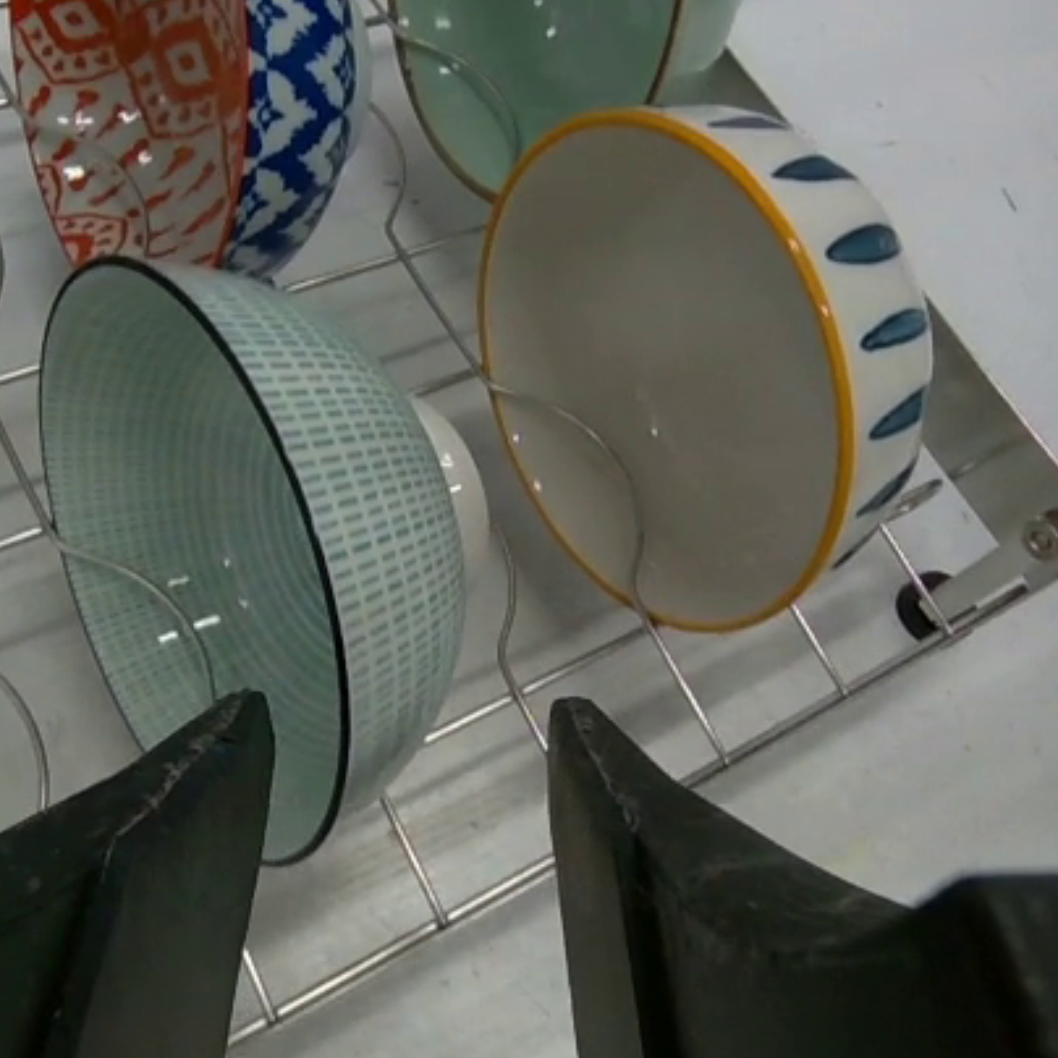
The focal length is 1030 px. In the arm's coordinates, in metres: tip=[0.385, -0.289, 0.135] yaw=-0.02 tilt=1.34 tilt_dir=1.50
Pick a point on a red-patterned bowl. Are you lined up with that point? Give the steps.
Red-patterned bowl: at (132, 56)
Where the gripper would land if lowered vertically: (391, 743)
Gap right in the picture: about -0.070 m
Gap up in the picture: about 0.202 m
Picture right, in the arm's axes = (cos(yaw), sin(yaw)) = (cos(-0.02), sin(-0.02)) = (1.000, -0.020)
Picture up, in the arm's axes = (-sin(yaw), cos(yaw)) = (0.020, 1.000)
Move = gap right * picture right + gap up * picture up = -0.070 * (1.000, -0.020) + 0.202 * (0.020, 1.000) = (-0.066, 0.203) m
New position = tip + move = (0.385, -0.289) + (-0.066, 0.203) = (0.319, -0.086) m
Length of the move = sqrt((-0.066)^2 + 0.203^2) = 0.213 m
Lined up (within 0.02 m)? 0.213 >= 0.02, so no
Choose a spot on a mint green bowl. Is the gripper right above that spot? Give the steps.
Mint green bowl: at (189, 404)
Where the gripper would land if lowered vertically: (391, 743)
Gap right in the picture: about -0.039 m
Gap up in the picture: about 0.074 m
Picture right, in the arm's axes = (cos(yaw), sin(yaw)) = (cos(-0.02), sin(-0.02)) = (1.000, -0.020)
Picture up, in the arm's axes = (-sin(yaw), cos(yaw)) = (0.020, 1.000)
Move = gap right * picture right + gap up * picture up = -0.039 * (1.000, -0.020) + 0.074 * (0.020, 1.000) = (-0.038, 0.075) m
New position = tip + move = (0.385, -0.289) + (-0.038, 0.075) = (0.347, -0.214) m
Length of the move = sqrt((-0.038)^2 + 0.075^2) = 0.084 m
Lined up (within 0.02 m)? 0.084 >= 0.02, so no
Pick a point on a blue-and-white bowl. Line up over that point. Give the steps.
Blue-and-white bowl: at (307, 32)
Where the gripper would land if lowered vertically: (391, 743)
Gap right in the picture: about -0.024 m
Gap up in the picture: about 0.134 m
Picture right, in the arm's axes = (cos(yaw), sin(yaw)) = (cos(-0.02), sin(-0.02)) = (1.000, -0.020)
Picture up, in the arm's axes = (-sin(yaw), cos(yaw)) = (0.020, 1.000)
Move = gap right * picture right + gap up * picture up = -0.024 * (1.000, -0.020) + 0.134 * (0.020, 1.000) = (-0.021, 0.134) m
New position = tip + move = (0.385, -0.289) + (-0.021, 0.134) = (0.364, -0.155) m
Length of the move = sqrt((-0.021)^2 + 0.134^2) = 0.136 m
Lined up already (within 0.02 m)? 0.136 >= 0.02, so no
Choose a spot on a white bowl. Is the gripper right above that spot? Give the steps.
White bowl: at (713, 299)
Where the gripper would land if lowered vertically: (391, 743)
Gap right in the picture: about 0.056 m
Gap up in the picture: about 0.087 m
Picture right, in the arm's axes = (cos(yaw), sin(yaw)) = (cos(-0.02), sin(-0.02)) = (1.000, -0.020)
Picture up, in the arm's axes = (-sin(yaw), cos(yaw)) = (0.020, 1.000)
Move = gap right * picture right + gap up * picture up = 0.056 * (1.000, -0.020) + 0.087 * (0.020, 1.000) = (0.058, 0.086) m
New position = tip + move = (0.385, -0.289) + (0.058, 0.086) = (0.443, -0.203) m
Length of the move = sqrt(0.058^2 + 0.086^2) = 0.104 m
Lined up (within 0.02 m)? 0.104 >= 0.02, so no
